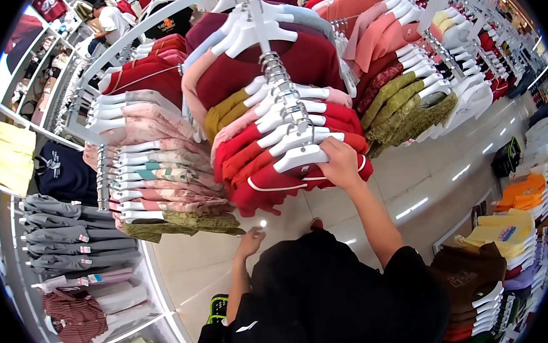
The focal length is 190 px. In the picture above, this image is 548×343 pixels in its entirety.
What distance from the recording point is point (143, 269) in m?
1.543

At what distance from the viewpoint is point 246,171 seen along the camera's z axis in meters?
0.499

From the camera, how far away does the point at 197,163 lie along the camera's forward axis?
0.648 m

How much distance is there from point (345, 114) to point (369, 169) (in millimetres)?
180

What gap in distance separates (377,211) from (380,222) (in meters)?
0.029

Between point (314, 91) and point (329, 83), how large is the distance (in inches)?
4.05

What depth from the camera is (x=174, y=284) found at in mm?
1709

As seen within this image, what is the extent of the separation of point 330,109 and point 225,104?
29.7 cm

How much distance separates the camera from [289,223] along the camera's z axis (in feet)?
5.095

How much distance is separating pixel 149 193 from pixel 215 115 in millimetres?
313

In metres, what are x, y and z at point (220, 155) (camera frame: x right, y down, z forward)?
(-0.145, -0.043, 0.509)

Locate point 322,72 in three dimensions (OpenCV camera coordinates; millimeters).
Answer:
(143, -291, 504)

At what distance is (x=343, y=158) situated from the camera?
39.6 centimetres

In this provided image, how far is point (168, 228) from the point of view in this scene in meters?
0.783

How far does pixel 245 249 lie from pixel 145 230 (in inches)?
17.33

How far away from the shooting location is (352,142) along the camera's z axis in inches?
19.38

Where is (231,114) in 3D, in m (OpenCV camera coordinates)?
(-0.123, -0.163, 0.530)

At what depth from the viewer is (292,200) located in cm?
149.5
